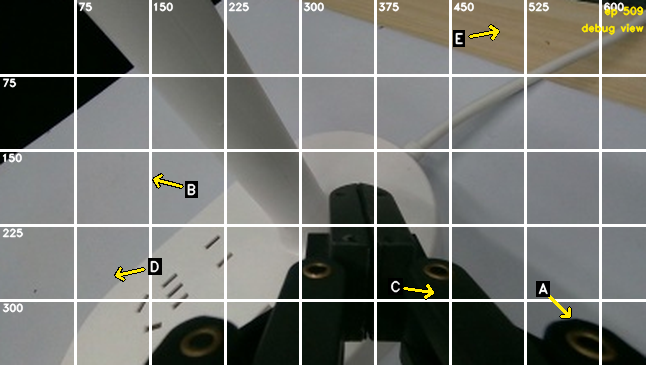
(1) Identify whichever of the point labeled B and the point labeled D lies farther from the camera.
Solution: the point labeled B
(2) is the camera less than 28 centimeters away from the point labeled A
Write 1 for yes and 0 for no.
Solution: 1
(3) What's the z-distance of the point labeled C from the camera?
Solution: 6.3 centimeters
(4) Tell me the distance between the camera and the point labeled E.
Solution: 24.5 centimeters
